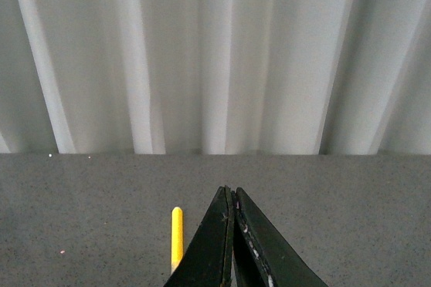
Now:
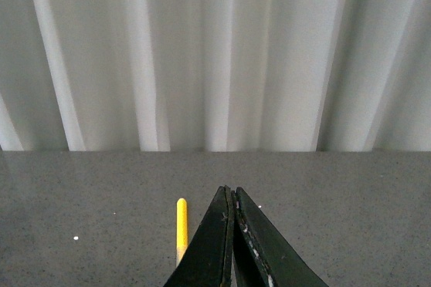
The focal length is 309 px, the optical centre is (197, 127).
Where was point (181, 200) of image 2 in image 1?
[176, 209]
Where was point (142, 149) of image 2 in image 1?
[136, 151]
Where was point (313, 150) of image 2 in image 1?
[316, 153]
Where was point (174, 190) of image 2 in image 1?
[170, 197]
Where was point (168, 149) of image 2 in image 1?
[164, 152]
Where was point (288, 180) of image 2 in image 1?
[290, 187]
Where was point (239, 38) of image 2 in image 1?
[239, 35]
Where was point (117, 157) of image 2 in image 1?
[109, 161]
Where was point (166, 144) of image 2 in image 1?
[161, 147]
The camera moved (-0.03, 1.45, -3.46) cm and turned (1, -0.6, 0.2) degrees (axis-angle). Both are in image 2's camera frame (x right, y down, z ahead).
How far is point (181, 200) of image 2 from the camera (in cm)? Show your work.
Same point in image 1: (176, 209)
Lens distortion: small
Without the rotation = (176, 209) rotated by (-1, 0.6, -0.2) degrees = (179, 215)
Disparity in y = 215 - 200 = 15 px
Pixels from centre = 215 - 127 = 88 px
Depth = (focal length * move down - pixels from centre * move ahead) / disparity = (309 * 1.45 - 88 * (-3.46)) / 15 = (448.05 - (-304.48)) / 15 = 752.53 / 15 = 50.2 cm
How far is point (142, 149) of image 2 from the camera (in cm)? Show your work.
Same point in image 1: (136, 151)
Lens distortion: small
Without the rotation = (136, 151) rotated by (-1, 0.6, -0.2) degrees = (139, 157)
Disparity in y = 157 - 149 = 8 px, too small to triangulate
Estimated depth ~ 67.9 cm
